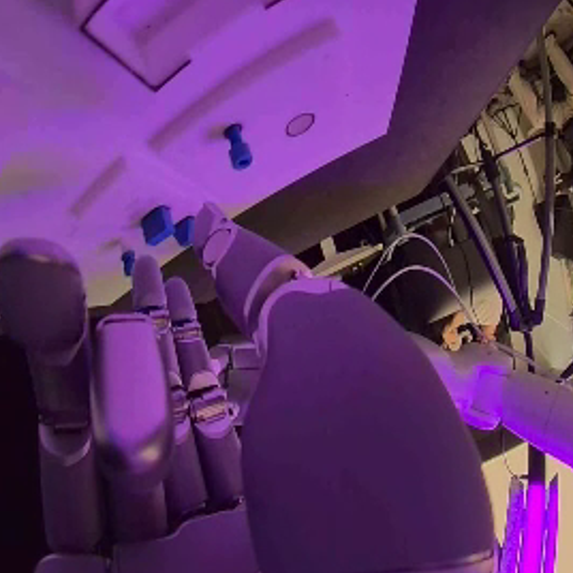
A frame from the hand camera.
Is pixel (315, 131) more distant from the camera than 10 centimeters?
Yes
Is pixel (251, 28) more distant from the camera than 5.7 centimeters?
Yes
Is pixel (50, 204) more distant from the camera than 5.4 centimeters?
Yes
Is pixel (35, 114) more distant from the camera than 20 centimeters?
No
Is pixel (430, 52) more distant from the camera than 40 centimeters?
No
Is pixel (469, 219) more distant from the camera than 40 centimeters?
Yes
